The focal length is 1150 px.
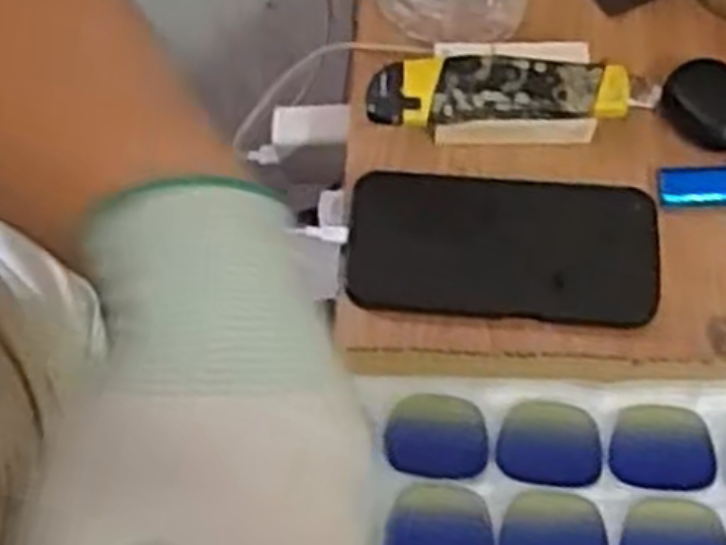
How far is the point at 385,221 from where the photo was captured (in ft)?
2.106

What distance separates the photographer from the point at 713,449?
554 mm

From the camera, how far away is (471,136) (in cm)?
66.2

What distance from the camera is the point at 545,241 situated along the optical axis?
2.058 ft

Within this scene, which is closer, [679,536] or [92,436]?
[92,436]

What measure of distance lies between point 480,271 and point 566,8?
0.200 m

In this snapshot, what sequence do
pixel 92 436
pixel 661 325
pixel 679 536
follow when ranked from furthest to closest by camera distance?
pixel 661 325 > pixel 679 536 > pixel 92 436

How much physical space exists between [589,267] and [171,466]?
15.15 inches

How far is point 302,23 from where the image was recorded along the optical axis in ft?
2.939

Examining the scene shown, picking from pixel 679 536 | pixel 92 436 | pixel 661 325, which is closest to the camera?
pixel 92 436

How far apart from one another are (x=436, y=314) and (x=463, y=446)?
0.087 m

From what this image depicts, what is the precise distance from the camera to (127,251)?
0.305 metres

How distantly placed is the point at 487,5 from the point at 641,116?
4.44 inches

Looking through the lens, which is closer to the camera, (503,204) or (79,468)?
(79,468)

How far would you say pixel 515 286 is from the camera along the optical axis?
2.027 feet

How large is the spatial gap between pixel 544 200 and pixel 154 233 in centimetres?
36.7

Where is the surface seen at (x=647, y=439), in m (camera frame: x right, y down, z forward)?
(0.138, 0.081, 0.558)

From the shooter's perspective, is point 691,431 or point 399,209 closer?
point 691,431

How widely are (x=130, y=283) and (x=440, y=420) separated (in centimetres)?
28.5

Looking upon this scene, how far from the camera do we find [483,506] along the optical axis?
54.2cm

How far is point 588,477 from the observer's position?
54.8cm

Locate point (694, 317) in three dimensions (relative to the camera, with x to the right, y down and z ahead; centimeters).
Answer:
(17.5, 2.4, 61.3)

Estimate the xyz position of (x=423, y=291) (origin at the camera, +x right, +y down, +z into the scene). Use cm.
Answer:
(3.3, 1.0, 61.9)
